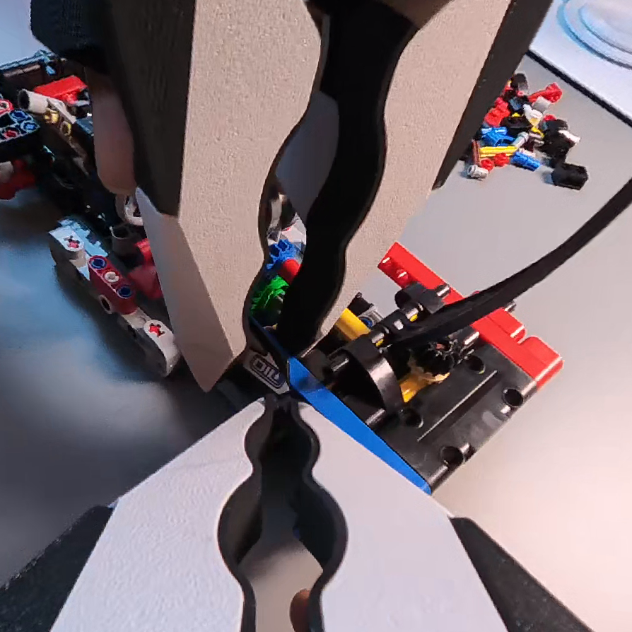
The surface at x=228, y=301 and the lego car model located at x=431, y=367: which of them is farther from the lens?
lego car model located at x=431, y=367
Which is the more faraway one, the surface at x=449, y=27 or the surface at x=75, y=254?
surface at x=75, y=254
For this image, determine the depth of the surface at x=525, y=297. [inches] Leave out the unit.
11.2
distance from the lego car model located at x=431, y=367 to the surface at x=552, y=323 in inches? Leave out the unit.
5.2
